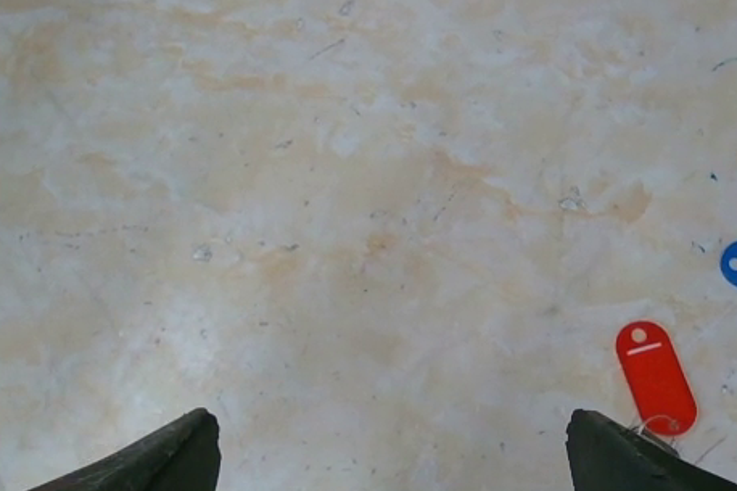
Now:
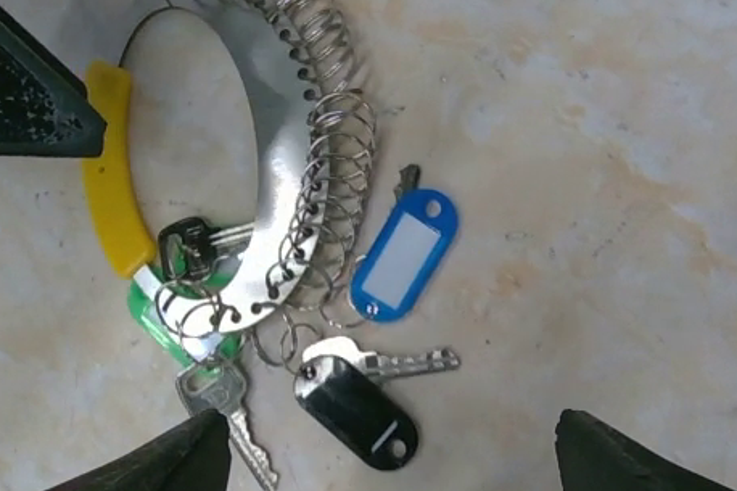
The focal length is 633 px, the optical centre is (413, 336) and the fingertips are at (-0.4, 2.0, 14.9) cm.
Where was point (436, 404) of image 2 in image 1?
[332, 341]
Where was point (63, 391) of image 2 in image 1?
[40, 380]
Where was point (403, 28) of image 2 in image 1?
[286, 91]
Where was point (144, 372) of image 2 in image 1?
[102, 353]
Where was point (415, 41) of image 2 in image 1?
[295, 99]
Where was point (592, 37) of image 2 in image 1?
[416, 82]
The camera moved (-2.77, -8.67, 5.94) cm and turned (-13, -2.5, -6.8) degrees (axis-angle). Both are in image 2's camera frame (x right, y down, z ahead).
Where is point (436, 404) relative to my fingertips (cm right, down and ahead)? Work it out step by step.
In image 1: (332, 341)
Lens distortion: small
Corrected for the turn = (332, 341) rotated by (13, 2.5, 6.8) degrees = (367, 187)
Shift in y = 187 - 404 = -217 px
Pixels from centre = 187 - 336 = -149 px
Depth = (focal length · move down - pixels from centre · move ahead) / shift = (633 · (-8.67) - (-149) · 5.94) / (-217) = (-5488.11 - (-885.06)) / (-217) = -4603.05 / (-217) = 21.2 cm
Right of the camera = (x - centre x) · depth / focal length = (436 - 413) · 21.2 / 633 = 0.8 cm
Down from the camera = (y - centre y) · depth / focal length = (404 - 336) · 21.2 / 633 = 2.3 cm
Offset = (right, down, depth) - fingertips = (0.8, 2.3, 21.2) - (-0.4, 2.0, 14.9) = (1.2, 0.3, 6.3) cm
Would closing now pinch that exact spot? no
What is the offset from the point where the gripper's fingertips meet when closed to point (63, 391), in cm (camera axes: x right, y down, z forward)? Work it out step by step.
In image 1: (40, 380)
Lens distortion: small
Corrected for the turn = (40, 380) rotated by (13, 2.5, 6.8) degrees = (76, 194)
Shift in y = 194 - 391 = -197 px
Pixels from centre = 194 - 336 = -142 px
Depth = (focal length · move down - pixels from centre · move ahead) / shift = (633 · (-8.67) - (-142) · 5.94) / (-197) = (-5488.11 - (-843.48)) / (-197) = -4644.63 / (-197) = 23.6 cm
Right of the camera ≈ -13.2 cm
Down from the camera ≈ 2.1 cm
Offset = (right, down, depth) - fingertips = (-13.2, 2.1, 23.6) - (-0.4, 2.0, 14.9) = (-12.8, 0.1, 8.7) cm
Would closing now pinch that exact spot? no
